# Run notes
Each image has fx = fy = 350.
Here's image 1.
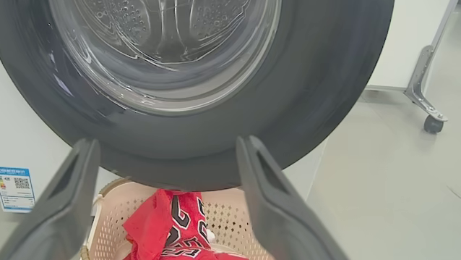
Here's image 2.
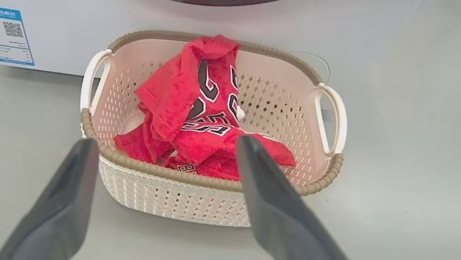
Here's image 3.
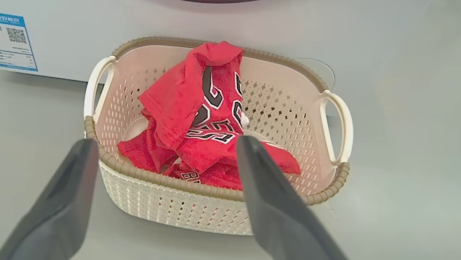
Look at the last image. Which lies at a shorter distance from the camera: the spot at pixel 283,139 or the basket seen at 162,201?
the basket seen at 162,201
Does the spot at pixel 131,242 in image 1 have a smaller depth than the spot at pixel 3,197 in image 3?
no
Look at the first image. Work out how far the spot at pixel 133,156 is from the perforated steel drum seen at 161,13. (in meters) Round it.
0.21 m
